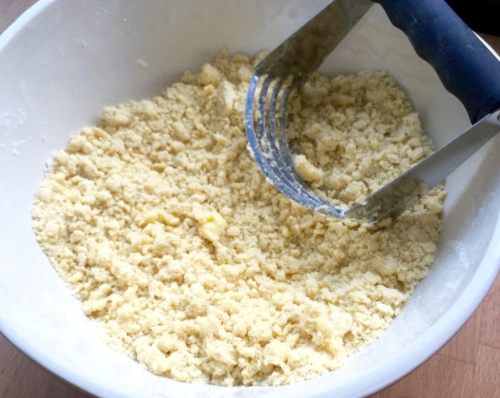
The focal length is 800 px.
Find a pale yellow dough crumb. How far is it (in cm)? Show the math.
Location: (234, 229)
Edges: (39, 237), (438, 220)
Span in pixels = √((438 − 39)² + (237 − 220)²) = 399 px
True span ≈ 20.0 cm
Distance from the camera = focal length × true span / span in pixels = 800 × 20.0 / 399 = 40.1 cm
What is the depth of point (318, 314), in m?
0.37
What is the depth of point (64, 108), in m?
0.42
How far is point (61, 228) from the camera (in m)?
0.40
